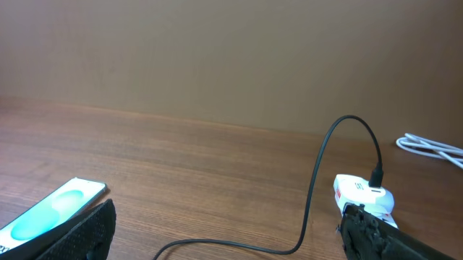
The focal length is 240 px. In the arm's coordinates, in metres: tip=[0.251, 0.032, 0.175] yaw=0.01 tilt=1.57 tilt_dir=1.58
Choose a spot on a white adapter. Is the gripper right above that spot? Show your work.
White adapter: pixel (354, 192)
Spot straight below the gripper: below the picture
Error right in the picture ≈ 0.180 m
Error up in the picture ≈ 0.184 m
Picture right, in the arm's axes = (cos(yaw), sin(yaw)) = (cos(0.01), sin(0.01)) = (1.000, 0.010)
Picture up, in the arm's axes = (-sin(yaw), cos(yaw)) = (-0.010, 1.000)
Move = error right * picture right + error up * picture up = 0.180 * (1.000, 0.010) + 0.184 * (-0.010, 1.000) = (0.178, 0.186) m
Target = tip + move = (0.251, 0.032) + (0.178, 0.186) = (0.429, 0.218) m
Length of the move = sqrt(0.178^2 + 0.186^2) = 0.257 m
Lined up (within 0.02 m)? 0.257 >= 0.02, so no
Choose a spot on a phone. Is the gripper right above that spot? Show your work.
Phone: pixel (68, 201)
Spot straight below the gripper: below the picture
Error right in the picture ≈ -0.223 m
Error up in the picture ≈ 0.188 m
Picture right, in the arm's axes = (cos(yaw), sin(yaw)) = (cos(0.01), sin(0.01)) = (1.000, 0.010)
Picture up, in the arm's axes = (-sin(yaw), cos(yaw)) = (-0.010, 1.000)
Move = error right * picture right + error up * picture up = -0.223 * (1.000, 0.010) + 0.188 * (-0.010, 1.000) = (-0.225, 0.186) m
Target = tip + move = (0.251, 0.032) + (-0.225, 0.186) = (0.026, 0.218) m
Length of the move = sqrt((-0.225)^2 + 0.186^2) = 0.292 m
Lined up (within 0.02 m)? 0.292 >= 0.02, so no
